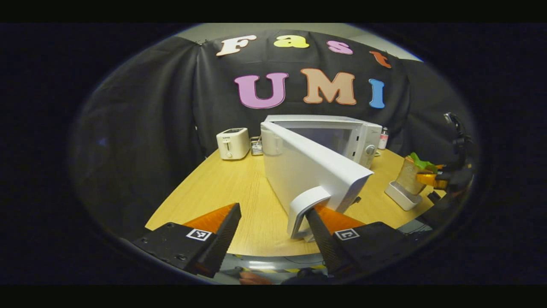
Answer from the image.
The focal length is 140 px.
### Camera-to-pixel (249,125) range?
~79.8 cm

### How far away from the viewer does pixel (254,139) sit?
~77.2 cm

### How far into the scene is pixel (216,156), counting from the camera?
~70.2 cm

### Is pixel (221,130) nearer to the point the photo was taken from than pixel (325,226)? Write 1 for yes and 0 for no.
0

### Pixel (384,186) is it farther from camera than pixel (270,84)? Write 1 for yes and 0 for no.
0

